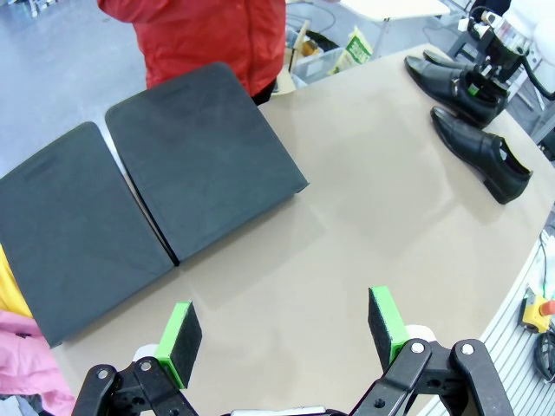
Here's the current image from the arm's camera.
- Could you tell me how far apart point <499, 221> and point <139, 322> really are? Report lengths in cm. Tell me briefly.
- A straight line from point <499, 221> to point <139, 322> would be 69.4 centimeters long.
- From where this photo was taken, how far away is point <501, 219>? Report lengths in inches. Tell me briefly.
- The camera sees point <501, 219> at a depth of 21.9 inches.
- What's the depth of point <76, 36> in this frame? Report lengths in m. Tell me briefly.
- The z-distance from the camera to point <76, 36> is 2.018 meters.
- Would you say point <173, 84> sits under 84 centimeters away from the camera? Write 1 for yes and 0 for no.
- 1
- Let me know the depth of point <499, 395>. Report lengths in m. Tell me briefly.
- Measured from the camera, point <499, 395> is 0.063 meters away.
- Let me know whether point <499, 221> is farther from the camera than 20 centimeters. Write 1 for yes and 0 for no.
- 1
